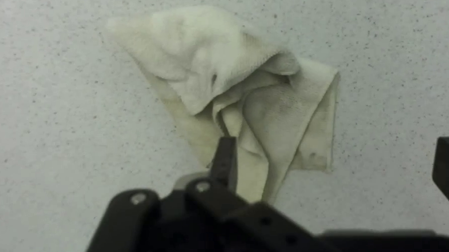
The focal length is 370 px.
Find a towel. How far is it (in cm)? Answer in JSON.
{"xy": [249, 92], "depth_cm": 30.9}
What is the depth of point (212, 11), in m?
0.28
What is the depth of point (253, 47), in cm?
27.6
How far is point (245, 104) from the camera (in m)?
0.32
